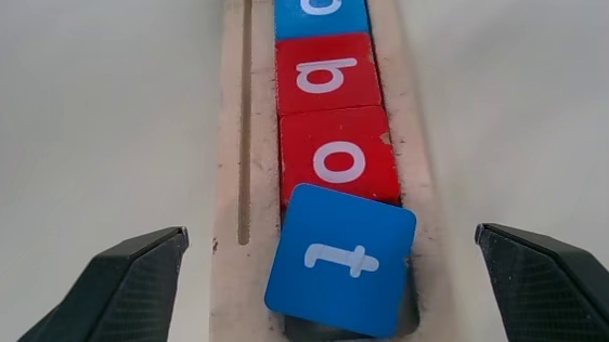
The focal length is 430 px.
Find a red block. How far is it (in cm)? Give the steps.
Pixel: (325, 74)
Opposite edges: (276, 78), (375, 68)
Apparent size = √((375 - 276)² + (78 - 68)²) = 100 px
Actual size ≈ 3.2 cm
Distance = focal length · actual size / apparent size = 430 · 3.2 / 100 = 13.8 cm
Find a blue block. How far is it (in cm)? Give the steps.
Pixel: (339, 268)
Opposite edges: (279, 244), (406, 277)
Apparent size = √((406 - 279)² + (277 - 244)²) = 131 px
Actual size ≈ 3.1 cm
Distance = focal length · actual size / apparent size = 430 · 3.1 / 131 = 10.2 cm
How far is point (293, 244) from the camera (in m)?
0.102
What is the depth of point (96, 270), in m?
0.071
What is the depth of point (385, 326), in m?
0.096
